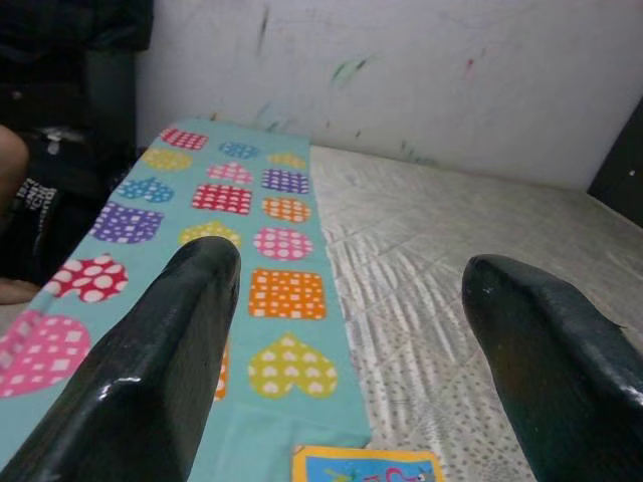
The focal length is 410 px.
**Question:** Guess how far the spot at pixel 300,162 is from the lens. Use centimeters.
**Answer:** 124.7 cm

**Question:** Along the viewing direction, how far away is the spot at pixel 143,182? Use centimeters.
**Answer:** 91.1 cm

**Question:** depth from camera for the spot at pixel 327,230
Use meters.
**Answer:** 0.924 m

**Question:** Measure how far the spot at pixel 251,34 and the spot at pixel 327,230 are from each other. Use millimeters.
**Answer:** 756 mm

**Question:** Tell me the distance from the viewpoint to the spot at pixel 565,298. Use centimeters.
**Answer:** 7.3 cm

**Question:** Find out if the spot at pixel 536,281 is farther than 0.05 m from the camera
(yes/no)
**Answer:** yes

